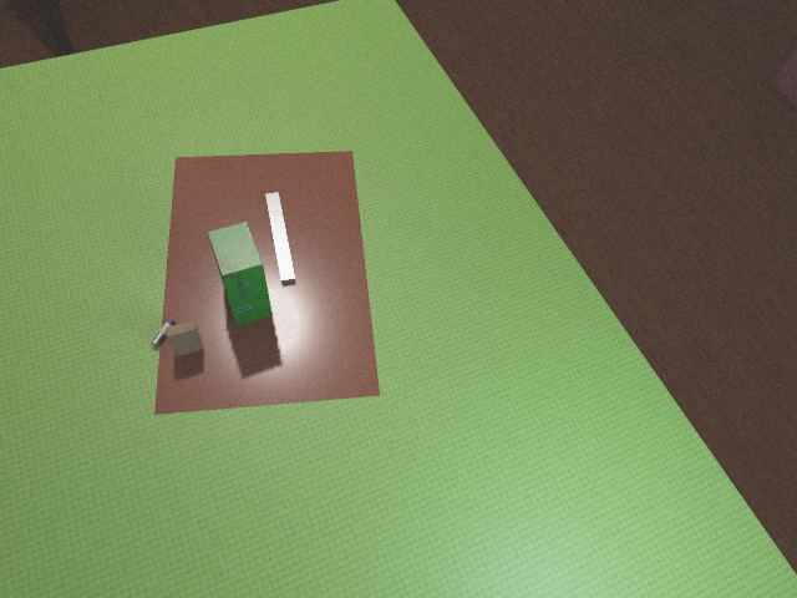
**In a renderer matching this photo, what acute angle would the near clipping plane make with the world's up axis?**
58 deg

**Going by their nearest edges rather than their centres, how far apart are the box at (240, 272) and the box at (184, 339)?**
52 mm

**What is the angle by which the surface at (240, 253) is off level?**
0 deg

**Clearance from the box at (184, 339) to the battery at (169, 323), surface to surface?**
20 mm

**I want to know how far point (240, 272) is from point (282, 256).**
165 mm

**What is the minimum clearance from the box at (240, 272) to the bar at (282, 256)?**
28 mm

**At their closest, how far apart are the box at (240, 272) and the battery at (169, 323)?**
79 mm

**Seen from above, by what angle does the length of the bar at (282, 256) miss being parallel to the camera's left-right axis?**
76 deg

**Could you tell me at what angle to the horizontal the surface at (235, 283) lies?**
90 deg

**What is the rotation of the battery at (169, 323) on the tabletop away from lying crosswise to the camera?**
67 deg

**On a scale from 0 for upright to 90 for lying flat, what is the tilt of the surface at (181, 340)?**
0 deg

